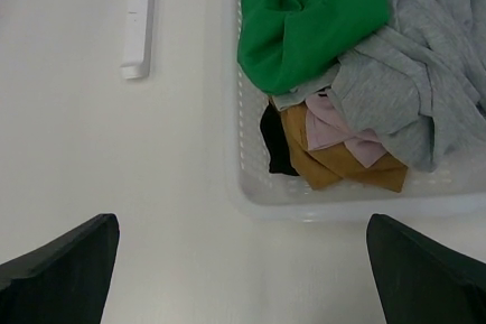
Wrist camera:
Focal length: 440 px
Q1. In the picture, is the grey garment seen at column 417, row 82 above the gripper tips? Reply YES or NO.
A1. YES

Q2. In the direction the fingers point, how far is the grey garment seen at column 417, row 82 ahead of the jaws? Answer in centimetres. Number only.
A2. 18.4

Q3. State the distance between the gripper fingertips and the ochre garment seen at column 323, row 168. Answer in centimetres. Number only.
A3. 30.0

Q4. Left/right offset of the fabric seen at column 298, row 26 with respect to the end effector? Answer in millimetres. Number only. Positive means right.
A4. 45

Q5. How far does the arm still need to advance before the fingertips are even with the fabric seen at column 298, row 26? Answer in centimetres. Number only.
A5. 23.2

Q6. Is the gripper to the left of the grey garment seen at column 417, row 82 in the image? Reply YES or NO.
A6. YES

